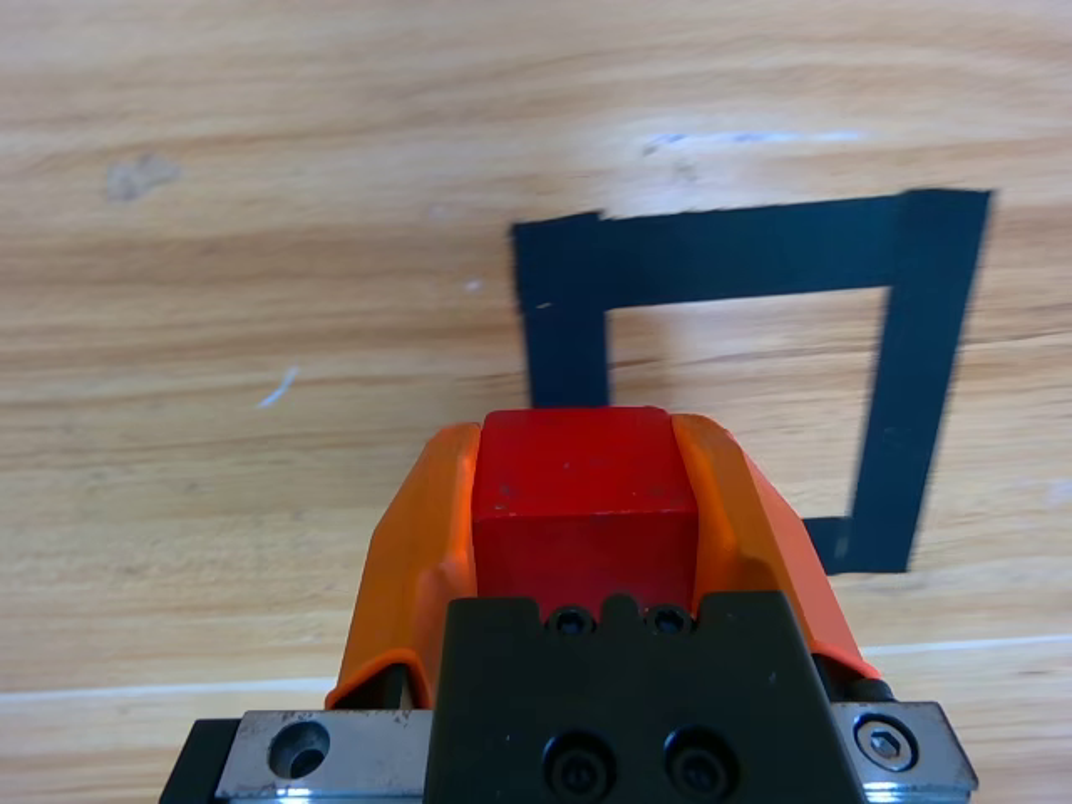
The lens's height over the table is 0.144 metres.
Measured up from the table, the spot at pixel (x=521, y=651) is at 0.093 metres.
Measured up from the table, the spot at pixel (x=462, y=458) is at 0.038 metres.
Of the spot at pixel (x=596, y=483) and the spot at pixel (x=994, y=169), the spot at pixel (x=596, y=483) is higher.
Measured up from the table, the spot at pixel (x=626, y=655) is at 0.094 metres.
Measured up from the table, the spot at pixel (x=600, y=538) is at 0.052 metres.
